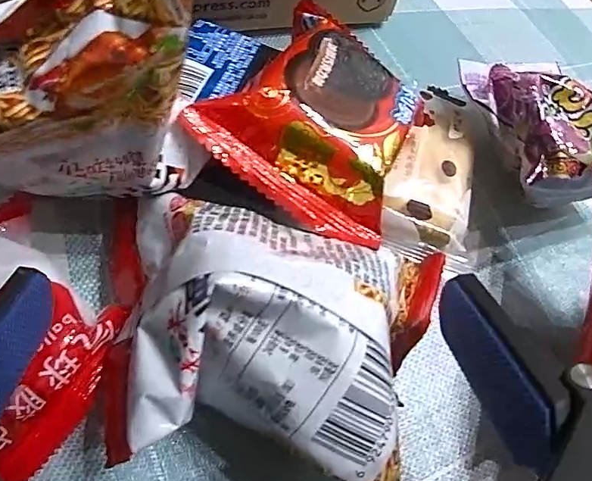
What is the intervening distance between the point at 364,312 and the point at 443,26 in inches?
10.26

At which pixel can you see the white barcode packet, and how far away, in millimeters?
(281, 347), 113 millimeters

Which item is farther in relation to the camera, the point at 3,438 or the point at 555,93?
the point at 555,93

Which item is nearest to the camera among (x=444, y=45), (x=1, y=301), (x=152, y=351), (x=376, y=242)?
(x=1, y=301)

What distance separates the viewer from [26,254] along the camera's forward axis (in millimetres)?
146

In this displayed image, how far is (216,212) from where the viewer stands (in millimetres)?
137

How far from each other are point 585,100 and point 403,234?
0.407ft

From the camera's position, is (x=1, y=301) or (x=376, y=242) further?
(x=376, y=242)

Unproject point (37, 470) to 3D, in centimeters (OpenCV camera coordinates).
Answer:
(-7.9, 8.0, 12.1)

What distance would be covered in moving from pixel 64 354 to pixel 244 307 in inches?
2.50

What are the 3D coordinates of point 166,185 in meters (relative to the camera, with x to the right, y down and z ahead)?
(-0.042, -0.018, 0.148)

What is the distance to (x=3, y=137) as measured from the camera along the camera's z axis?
0.100m

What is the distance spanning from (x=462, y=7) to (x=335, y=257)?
0.939 ft

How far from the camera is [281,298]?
4.45 inches

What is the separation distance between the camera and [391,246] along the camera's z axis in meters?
0.196

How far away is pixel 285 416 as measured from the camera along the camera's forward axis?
11.4 cm

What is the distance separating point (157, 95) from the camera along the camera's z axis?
107 mm

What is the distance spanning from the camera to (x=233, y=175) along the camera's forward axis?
0.161 meters
